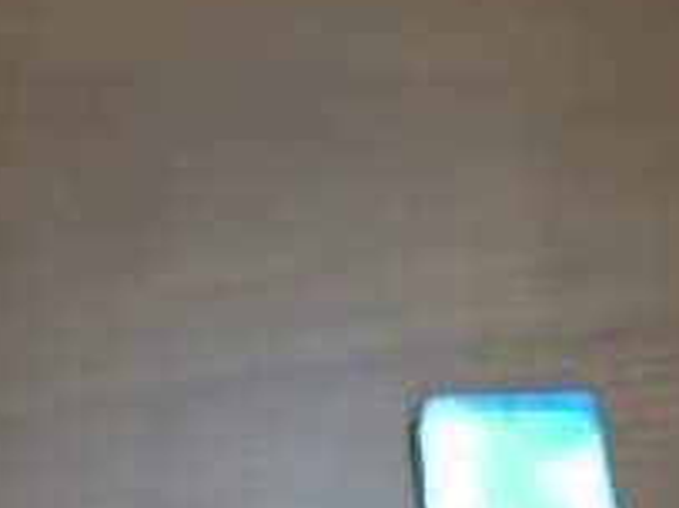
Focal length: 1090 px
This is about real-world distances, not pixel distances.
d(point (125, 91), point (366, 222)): 113mm
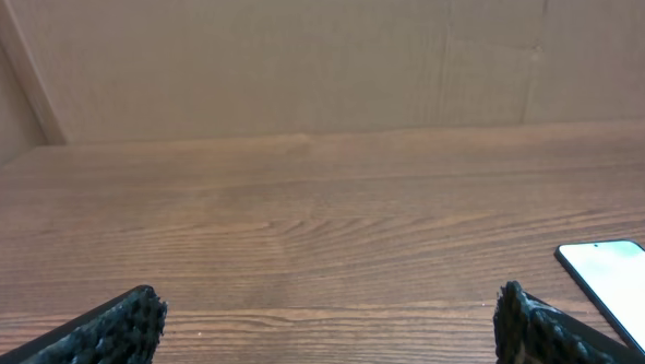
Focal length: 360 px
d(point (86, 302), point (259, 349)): 176mm
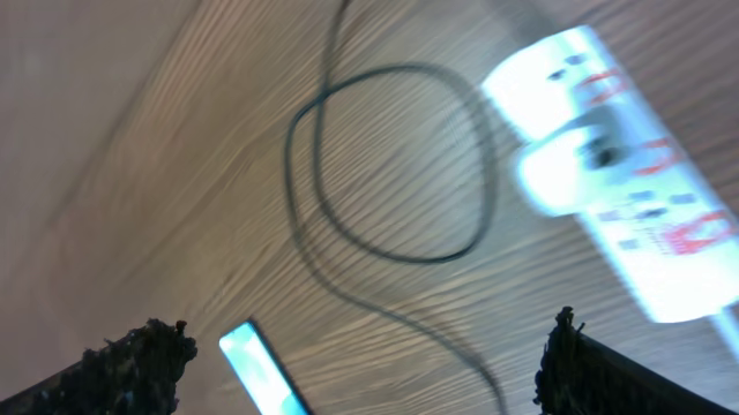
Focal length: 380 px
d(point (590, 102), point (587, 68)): 22mm
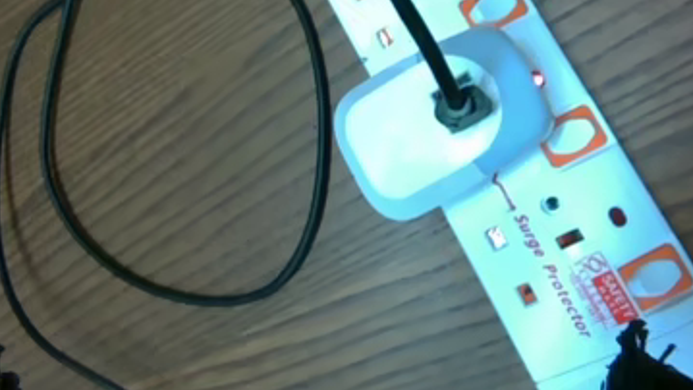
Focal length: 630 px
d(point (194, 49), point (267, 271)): 115mm
